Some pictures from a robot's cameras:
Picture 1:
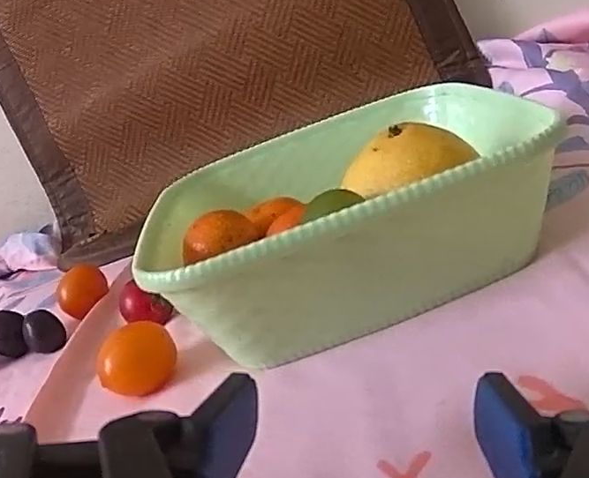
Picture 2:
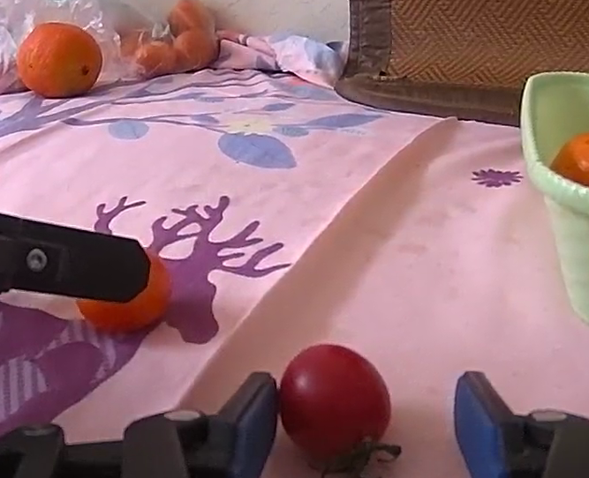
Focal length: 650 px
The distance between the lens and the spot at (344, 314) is 21.8 centimeters.
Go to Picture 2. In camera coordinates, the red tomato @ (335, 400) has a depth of 13.7 centimeters.
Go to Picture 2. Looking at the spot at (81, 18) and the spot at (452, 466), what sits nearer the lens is the spot at (452, 466).
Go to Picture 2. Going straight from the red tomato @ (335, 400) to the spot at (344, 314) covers 8.1 centimeters.
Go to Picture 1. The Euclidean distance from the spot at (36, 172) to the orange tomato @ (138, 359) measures 37.3 centimeters.
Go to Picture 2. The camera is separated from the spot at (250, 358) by 19.5 centimeters.
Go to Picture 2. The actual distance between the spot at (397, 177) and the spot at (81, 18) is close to 33.8 centimeters.
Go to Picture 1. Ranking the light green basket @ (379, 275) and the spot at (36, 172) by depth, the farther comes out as the spot at (36, 172).
